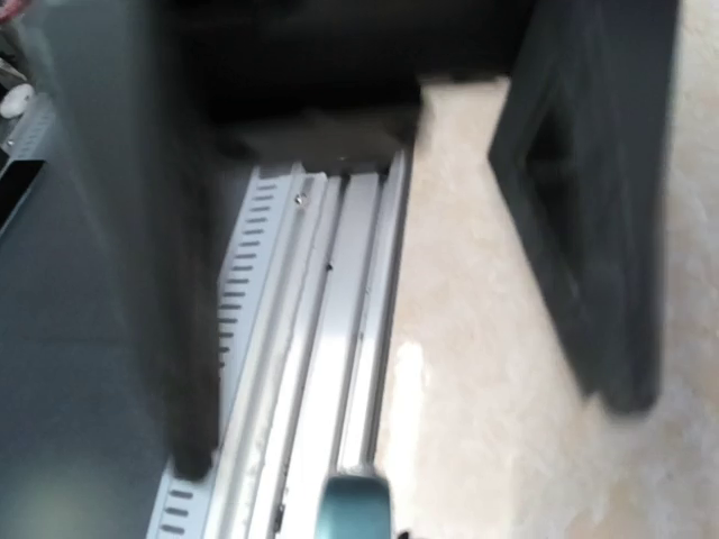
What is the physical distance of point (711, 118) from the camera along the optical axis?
1.162 ft

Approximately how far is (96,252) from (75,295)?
0.044 m

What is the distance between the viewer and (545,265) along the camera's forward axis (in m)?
0.112

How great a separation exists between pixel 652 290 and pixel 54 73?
3.71 inches

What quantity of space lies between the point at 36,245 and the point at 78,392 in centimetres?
19.4

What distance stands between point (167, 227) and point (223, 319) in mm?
323

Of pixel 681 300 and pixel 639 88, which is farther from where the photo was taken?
pixel 681 300

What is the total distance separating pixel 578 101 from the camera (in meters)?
0.084

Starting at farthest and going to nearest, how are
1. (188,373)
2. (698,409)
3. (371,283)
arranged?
(371,283) > (698,409) > (188,373)

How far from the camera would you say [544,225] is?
11.6cm

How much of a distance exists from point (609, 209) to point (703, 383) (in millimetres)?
248

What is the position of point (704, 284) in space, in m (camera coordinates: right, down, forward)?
(0.200, 0.008, 0.296)

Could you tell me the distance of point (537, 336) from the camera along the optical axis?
315 mm

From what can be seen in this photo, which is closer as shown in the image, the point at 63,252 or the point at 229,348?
the point at 229,348

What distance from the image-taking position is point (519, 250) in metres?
0.349

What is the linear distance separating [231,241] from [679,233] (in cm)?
31.0

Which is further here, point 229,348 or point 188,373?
point 229,348

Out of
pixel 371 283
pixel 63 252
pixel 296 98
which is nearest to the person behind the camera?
pixel 296 98

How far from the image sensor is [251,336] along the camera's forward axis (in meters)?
0.376

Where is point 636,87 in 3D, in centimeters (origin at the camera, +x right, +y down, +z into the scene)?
(4.3, -2.8, 7.9)

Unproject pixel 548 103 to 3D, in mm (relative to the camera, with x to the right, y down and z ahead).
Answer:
(34, -29, 96)

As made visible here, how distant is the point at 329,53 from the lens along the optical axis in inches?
4.00

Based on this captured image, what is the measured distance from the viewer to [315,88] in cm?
11.3
